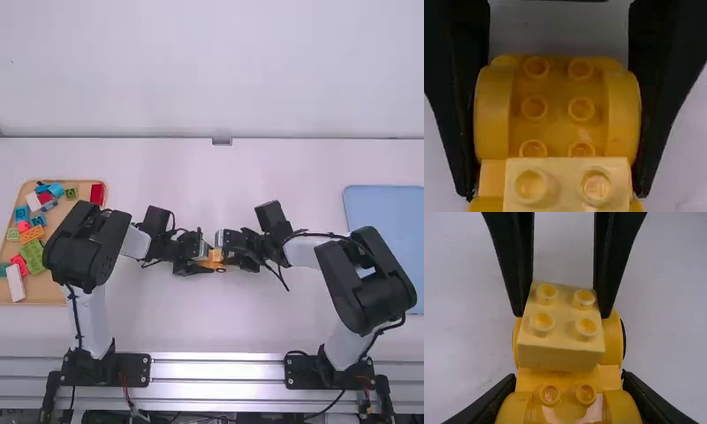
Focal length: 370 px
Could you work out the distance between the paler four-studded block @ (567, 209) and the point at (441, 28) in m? Close to 0.058 m.
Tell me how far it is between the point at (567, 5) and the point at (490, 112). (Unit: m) roughly 0.084 m
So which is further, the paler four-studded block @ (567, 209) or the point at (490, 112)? The farther one is the point at (490, 112).
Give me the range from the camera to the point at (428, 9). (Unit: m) It's about 0.096 m away.
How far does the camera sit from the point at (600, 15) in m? 0.177 m, roughly.
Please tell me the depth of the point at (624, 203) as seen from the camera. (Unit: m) Roughly 0.090 m from the viewpoint.
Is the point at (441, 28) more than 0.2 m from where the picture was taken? no
